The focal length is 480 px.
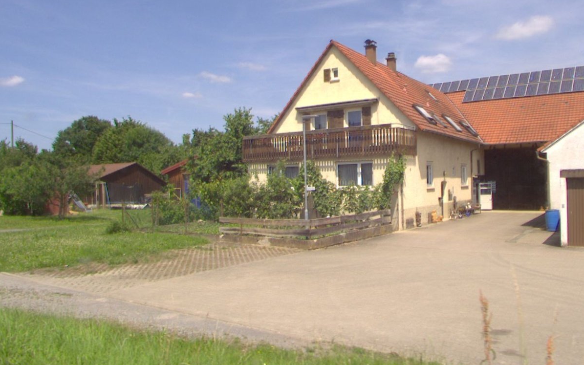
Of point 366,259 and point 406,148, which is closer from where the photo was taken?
point 366,259

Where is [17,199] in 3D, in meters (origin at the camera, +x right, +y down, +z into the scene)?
(-18.24, 1.07, 33.54)

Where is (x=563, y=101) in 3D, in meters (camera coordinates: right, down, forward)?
(19.43, -5.58, 33.02)

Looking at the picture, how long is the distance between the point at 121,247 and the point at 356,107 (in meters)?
14.2

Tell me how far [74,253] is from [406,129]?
15.5 m

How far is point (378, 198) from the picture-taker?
68.3ft

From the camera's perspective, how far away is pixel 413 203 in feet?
74.0

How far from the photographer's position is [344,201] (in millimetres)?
22856

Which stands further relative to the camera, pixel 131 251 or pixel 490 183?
pixel 490 183

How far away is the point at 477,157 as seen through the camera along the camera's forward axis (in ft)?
106

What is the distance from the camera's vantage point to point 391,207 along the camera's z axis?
20.8m

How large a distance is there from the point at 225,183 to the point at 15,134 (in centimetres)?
5972

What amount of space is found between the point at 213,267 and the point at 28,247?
6496mm

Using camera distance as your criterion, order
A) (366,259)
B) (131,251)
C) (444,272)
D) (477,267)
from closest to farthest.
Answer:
(444,272) → (477,267) → (366,259) → (131,251)

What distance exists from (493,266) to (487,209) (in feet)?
74.3

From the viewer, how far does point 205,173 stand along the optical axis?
3127cm

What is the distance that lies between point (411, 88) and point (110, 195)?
30163 mm

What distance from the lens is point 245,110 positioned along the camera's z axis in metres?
32.6

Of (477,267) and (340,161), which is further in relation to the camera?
(340,161)

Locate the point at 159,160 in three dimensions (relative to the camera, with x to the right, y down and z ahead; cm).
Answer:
(-1720, -274, 6408)

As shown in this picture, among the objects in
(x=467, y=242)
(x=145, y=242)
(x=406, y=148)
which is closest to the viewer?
(x=145, y=242)

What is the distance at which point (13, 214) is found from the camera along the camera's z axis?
117 ft

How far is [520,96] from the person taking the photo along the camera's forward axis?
35.5 meters
